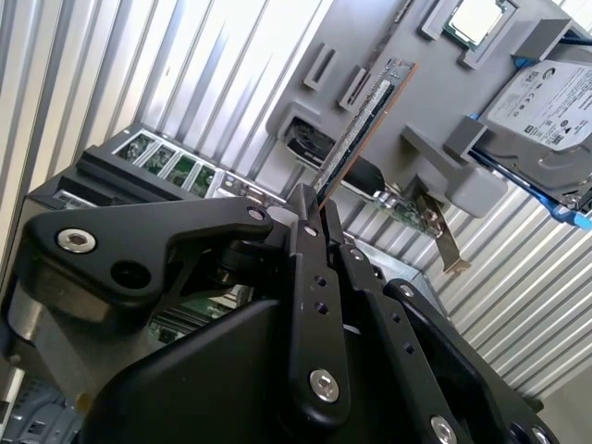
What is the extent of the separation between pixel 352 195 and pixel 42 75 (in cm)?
31.4

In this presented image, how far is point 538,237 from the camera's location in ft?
1.390

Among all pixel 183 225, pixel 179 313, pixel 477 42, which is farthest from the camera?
pixel 179 313

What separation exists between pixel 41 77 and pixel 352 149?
33.1 centimetres

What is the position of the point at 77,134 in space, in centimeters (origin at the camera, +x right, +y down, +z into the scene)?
(-21.0, -8.4, 35.1)

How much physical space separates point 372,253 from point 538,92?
21.7cm

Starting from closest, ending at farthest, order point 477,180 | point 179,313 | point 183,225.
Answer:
point 183,225
point 477,180
point 179,313

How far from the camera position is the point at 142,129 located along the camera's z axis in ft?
1.112

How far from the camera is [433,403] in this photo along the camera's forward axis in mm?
69

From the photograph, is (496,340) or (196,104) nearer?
(196,104)

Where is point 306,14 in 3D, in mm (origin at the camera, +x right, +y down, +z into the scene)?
(10, -175, 307)

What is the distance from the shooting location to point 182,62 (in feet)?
1.060

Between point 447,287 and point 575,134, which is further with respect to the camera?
point 447,287

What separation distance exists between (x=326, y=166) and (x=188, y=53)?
9.32 inches

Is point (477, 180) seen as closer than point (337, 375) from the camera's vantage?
No

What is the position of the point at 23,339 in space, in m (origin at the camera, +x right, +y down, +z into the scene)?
(-0.053, 0.023, 0.071)

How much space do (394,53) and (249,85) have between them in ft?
0.433

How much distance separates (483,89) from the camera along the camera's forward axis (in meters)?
0.335

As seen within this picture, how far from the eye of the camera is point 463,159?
0.334 metres

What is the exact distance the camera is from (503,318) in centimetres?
48.1

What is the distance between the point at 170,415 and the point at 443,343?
7.4cm

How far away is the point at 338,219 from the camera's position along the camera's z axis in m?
0.140

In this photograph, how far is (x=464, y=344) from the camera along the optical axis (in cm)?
10.1
